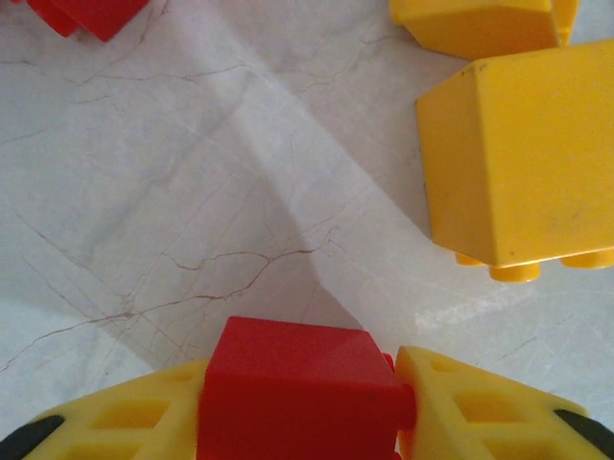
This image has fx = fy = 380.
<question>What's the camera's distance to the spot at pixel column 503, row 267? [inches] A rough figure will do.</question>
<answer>3 in</answer>
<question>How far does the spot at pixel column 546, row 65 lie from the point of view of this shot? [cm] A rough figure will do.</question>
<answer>7 cm</answer>
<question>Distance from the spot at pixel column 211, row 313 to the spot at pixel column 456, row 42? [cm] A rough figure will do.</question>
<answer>9 cm</answer>
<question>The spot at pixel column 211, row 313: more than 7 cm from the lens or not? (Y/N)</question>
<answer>Y</answer>
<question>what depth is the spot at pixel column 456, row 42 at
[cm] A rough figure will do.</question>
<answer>9 cm</answer>
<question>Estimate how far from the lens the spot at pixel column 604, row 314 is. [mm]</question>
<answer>106 mm</answer>
